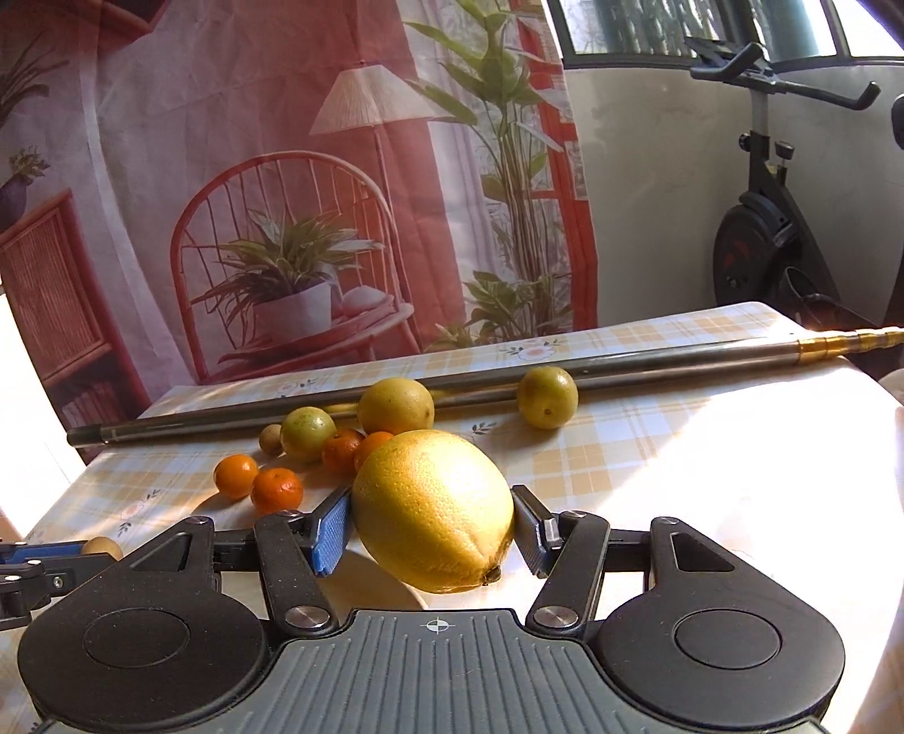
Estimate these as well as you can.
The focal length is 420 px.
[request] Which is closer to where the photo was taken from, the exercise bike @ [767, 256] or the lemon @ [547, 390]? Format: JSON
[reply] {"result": "lemon"}
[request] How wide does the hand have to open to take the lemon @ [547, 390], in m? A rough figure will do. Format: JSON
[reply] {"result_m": 0.05}
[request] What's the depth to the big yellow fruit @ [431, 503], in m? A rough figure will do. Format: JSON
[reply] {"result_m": 0.11}
